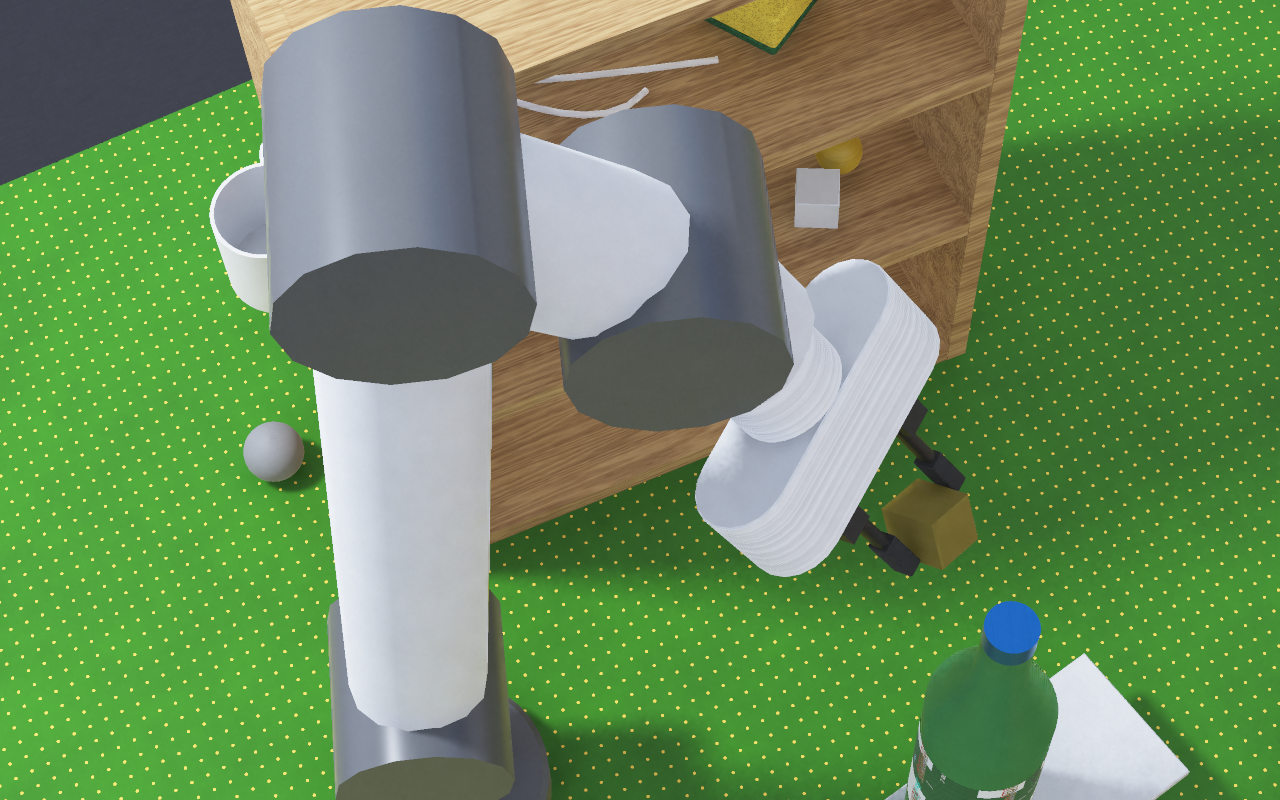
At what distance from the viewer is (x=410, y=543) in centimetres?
120.7

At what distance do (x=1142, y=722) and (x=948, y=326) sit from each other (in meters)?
0.326

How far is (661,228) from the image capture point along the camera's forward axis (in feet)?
3.596

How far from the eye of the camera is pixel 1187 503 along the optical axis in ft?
5.676

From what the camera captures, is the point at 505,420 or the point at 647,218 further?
the point at 505,420

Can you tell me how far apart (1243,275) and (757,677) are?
1.580 feet

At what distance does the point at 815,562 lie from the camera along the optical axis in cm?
125.0

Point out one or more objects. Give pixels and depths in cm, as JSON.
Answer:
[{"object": "block", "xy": [931, 522], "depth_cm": 132.1}, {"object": "bottle", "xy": [986, 716], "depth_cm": 135.9}]

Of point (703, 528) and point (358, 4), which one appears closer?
point (358, 4)

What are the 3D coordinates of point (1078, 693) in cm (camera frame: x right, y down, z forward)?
(28.5, 19.1, 160.1)

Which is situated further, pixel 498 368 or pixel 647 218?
pixel 498 368

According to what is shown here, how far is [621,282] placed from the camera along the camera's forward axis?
1.078 meters

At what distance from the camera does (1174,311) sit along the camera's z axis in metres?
1.804

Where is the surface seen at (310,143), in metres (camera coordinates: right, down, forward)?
(-0.130, -0.101, 0.973)

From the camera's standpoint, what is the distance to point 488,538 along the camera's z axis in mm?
1294

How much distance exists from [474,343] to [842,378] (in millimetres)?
280

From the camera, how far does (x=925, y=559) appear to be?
1.340m

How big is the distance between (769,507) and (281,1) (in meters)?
0.377
